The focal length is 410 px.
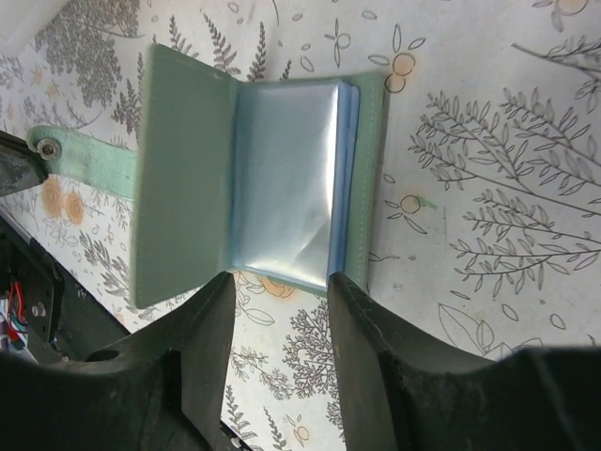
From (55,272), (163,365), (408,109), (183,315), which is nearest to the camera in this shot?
(163,365)

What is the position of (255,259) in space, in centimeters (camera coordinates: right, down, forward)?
(-2.3, 1.8, 21.1)

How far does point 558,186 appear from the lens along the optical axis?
0.482ft

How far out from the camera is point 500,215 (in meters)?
0.158

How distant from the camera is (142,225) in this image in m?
0.160

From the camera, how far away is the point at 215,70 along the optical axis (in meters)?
0.183

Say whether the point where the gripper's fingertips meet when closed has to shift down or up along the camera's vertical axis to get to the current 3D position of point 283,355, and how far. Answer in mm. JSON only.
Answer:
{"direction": "down", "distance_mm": 52}

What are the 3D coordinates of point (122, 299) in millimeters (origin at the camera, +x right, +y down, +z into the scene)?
(-138, 57, 307)

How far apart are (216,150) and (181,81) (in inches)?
1.50

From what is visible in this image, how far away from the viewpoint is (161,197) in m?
0.164

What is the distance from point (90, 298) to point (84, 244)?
0.046 metres

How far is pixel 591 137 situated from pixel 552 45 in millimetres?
34

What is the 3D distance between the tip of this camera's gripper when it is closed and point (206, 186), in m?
0.067

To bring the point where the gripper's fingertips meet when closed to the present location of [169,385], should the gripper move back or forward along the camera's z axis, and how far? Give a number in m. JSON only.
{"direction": "back", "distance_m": 0.086}

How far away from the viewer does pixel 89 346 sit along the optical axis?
1.122ft

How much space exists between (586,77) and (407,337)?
11.7 centimetres

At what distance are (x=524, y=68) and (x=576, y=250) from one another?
0.067 m

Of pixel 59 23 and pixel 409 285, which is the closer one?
pixel 409 285

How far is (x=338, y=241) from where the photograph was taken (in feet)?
0.614

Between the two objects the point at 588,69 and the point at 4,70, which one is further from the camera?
the point at 4,70

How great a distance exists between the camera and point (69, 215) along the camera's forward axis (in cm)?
33.9

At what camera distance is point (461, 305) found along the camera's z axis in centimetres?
17.0

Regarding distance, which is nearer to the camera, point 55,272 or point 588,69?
point 588,69

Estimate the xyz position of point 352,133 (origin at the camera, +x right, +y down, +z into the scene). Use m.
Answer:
(0.023, -0.041, 0.183)

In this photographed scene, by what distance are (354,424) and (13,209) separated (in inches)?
17.46

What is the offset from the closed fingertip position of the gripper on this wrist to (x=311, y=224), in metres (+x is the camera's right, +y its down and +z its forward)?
(0.012, -0.021, 0.043)

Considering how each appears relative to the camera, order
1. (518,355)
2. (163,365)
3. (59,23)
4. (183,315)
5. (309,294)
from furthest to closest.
1. (59,23)
2. (309,294)
3. (183,315)
4. (163,365)
5. (518,355)
